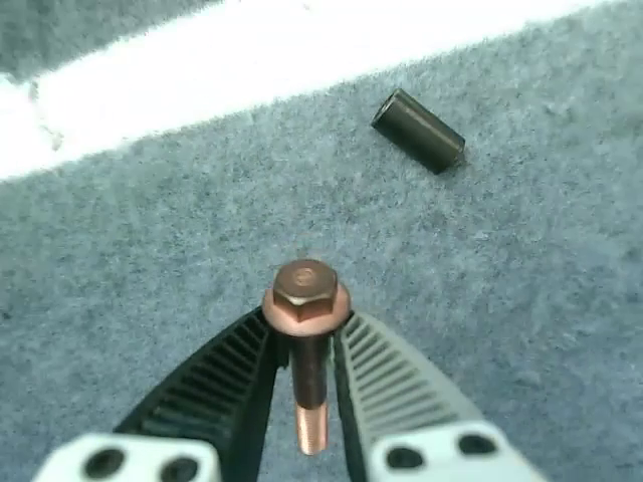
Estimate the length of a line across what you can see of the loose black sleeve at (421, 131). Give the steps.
True span ≈ 1.7 cm
Edges: (406, 152), (434, 115)
Span in pixels = √((434 − 406)² + (152 − 115)²) = 46 px
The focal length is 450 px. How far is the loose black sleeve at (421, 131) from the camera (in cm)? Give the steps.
Depth = focal length × true span / span in pixels = 450 × 1.7 / 46 = 16.6 cm
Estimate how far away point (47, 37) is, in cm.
18.6
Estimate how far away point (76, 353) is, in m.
0.23
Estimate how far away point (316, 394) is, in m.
0.13
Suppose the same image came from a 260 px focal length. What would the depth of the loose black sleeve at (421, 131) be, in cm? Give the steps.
Depth = focal length × true span / span in pixels = 260 × 1.7 / 46 = 9.6 cm
